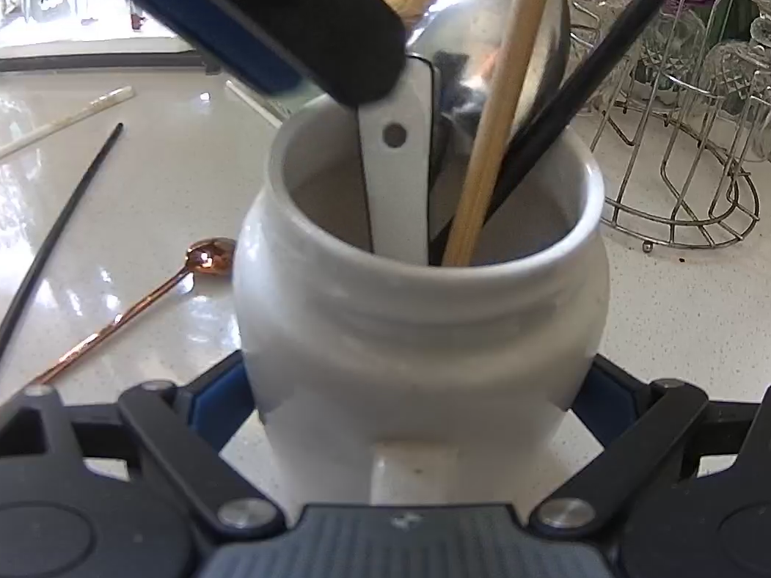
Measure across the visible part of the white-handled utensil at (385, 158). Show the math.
True span ≈ 1.2 cm
Edges: (361, 157), (430, 160)
Span in the image = √((430 - 361)² + (160 - 157)²) = 69 px
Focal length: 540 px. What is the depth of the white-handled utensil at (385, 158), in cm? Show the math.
Depth = focal length · true span / span in the image = 540 · 1.2 / 69 = 9.4 cm
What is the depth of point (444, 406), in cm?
8.1
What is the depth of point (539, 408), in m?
0.090
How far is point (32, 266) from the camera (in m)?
0.230
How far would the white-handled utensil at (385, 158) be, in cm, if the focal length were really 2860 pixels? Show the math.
Depth = focal length · true span / span in the image = 2860 · 1.2 / 69 = 49.7 cm
